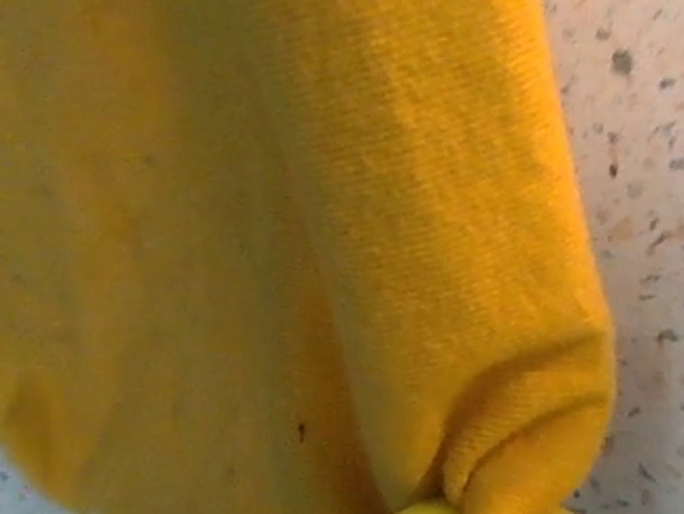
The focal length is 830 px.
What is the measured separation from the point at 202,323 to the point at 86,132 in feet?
0.152

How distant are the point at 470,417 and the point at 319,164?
0.116 ft

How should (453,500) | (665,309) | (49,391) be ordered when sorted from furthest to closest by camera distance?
(49,391), (665,309), (453,500)

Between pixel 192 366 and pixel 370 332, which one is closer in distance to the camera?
pixel 370 332

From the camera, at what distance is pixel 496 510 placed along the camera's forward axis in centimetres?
8.4

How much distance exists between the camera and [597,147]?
0.129 metres

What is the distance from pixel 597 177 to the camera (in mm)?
131

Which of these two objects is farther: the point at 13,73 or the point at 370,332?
the point at 13,73

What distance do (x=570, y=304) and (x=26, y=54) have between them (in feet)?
0.439

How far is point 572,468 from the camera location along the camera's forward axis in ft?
0.309

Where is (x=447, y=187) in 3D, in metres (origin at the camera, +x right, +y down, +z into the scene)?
(0.012, -0.008, 0.097)

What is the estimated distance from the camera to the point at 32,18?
17.8 centimetres

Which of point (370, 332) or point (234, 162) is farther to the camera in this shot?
point (234, 162)

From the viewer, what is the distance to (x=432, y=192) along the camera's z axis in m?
0.097

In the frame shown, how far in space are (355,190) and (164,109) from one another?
0.082 meters

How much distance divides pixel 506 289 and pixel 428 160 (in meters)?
0.018

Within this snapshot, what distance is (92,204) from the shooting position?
18.7cm

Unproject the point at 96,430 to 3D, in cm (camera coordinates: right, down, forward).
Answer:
(-6.0, 4.3, 21.6)

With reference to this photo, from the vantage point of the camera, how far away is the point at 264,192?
0.499ft

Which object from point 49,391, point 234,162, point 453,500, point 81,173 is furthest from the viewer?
point 49,391

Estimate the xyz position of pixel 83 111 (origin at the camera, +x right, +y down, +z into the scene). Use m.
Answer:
(-0.052, -0.030, 0.179)

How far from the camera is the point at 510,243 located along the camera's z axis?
98 millimetres

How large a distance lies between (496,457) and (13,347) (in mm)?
167
